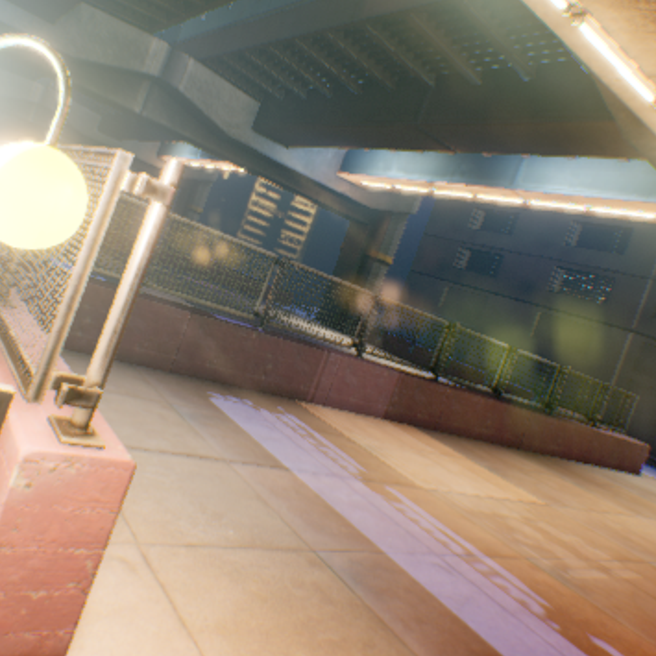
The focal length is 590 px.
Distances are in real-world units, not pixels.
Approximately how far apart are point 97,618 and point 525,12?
1434 centimetres

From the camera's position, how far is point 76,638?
2.83m

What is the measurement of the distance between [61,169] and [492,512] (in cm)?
761

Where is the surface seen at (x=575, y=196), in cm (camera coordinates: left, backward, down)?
(-807, -1985, -444)

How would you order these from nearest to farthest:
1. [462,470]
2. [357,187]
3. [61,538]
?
[61,538], [462,470], [357,187]

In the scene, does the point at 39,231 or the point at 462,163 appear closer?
the point at 39,231

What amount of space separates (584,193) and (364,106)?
779 centimetres

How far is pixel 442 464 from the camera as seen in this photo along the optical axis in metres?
9.64

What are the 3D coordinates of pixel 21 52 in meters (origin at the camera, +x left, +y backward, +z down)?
(11.81, -20.92, -10.61)

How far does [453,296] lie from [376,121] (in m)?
24.8

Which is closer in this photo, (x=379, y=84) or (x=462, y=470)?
(x=462, y=470)

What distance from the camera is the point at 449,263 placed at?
1709 inches

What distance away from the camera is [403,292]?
4607 centimetres

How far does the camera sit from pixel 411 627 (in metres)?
4.25

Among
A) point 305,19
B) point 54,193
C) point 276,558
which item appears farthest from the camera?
point 305,19

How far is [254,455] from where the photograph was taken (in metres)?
6.43

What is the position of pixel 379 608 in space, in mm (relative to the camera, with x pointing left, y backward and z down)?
(-330, -4314, 1897)

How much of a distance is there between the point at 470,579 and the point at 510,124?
13.0 m

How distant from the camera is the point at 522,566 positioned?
6402 millimetres

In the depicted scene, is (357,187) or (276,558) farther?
(357,187)

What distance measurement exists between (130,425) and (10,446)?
11.3ft

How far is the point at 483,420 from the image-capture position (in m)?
13.5

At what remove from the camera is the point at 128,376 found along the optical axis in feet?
24.7
